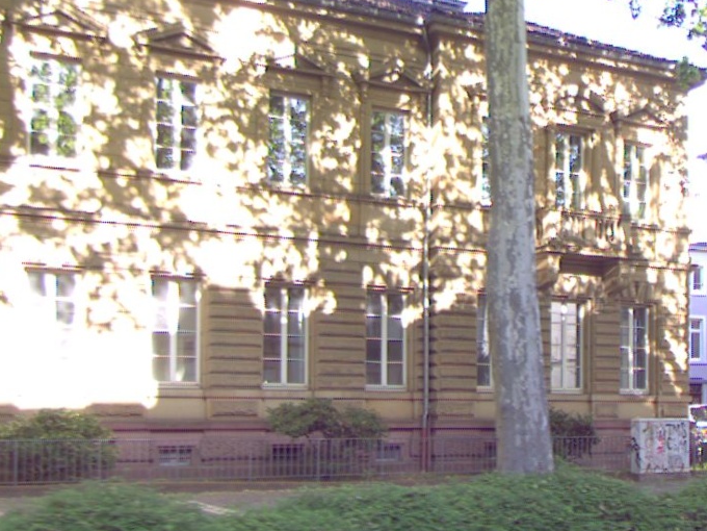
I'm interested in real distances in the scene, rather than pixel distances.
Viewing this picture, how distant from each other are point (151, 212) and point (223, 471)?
5967 millimetres

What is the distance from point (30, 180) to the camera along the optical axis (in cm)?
2133

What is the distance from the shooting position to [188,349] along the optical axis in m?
26.0

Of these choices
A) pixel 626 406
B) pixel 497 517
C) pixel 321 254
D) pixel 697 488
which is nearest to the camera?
pixel 497 517

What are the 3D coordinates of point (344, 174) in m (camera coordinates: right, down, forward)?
(-0.15, -1.99, 24.13)

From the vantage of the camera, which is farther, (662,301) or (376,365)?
(662,301)

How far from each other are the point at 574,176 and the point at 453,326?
5.43 metres

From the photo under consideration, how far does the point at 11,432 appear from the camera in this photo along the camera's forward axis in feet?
58.7

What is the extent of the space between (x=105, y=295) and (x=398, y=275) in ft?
22.1

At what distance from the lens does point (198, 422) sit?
72.0 feet

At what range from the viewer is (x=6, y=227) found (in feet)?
68.9

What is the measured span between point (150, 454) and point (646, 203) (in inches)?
568

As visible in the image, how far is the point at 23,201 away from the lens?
2108 cm

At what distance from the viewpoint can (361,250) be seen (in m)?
24.1

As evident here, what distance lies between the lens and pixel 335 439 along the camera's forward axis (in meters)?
23.2

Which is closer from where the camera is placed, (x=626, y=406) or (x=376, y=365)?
(x=376, y=365)

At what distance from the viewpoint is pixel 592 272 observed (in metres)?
26.2

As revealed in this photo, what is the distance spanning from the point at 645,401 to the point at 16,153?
16341 millimetres

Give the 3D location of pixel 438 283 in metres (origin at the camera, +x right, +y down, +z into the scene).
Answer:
(2.03, 0.42, 24.28)

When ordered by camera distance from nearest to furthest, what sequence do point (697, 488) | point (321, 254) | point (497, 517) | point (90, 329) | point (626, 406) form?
point (497, 517) → point (697, 488) → point (90, 329) → point (321, 254) → point (626, 406)

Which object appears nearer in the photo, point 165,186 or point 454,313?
point 165,186

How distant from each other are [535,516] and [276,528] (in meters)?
3.16

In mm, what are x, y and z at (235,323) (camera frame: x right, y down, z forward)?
(-2536, 1227, 22593)
